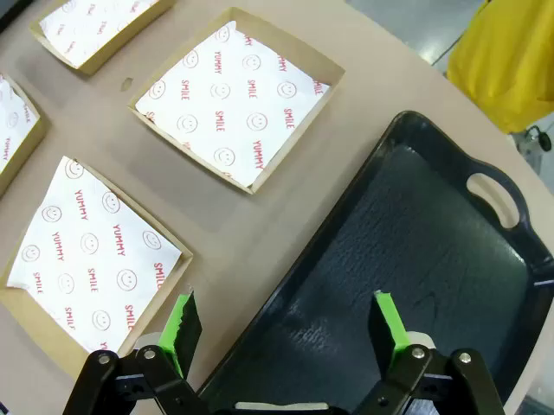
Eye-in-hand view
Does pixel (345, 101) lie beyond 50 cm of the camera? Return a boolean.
False

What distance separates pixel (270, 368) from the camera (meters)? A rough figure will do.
0.23 m.

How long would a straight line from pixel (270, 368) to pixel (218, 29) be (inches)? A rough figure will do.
12 in.

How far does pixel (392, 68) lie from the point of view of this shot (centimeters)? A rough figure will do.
31 cm.

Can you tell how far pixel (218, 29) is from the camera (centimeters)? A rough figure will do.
27 cm.

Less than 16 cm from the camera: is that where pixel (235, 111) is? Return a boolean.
False

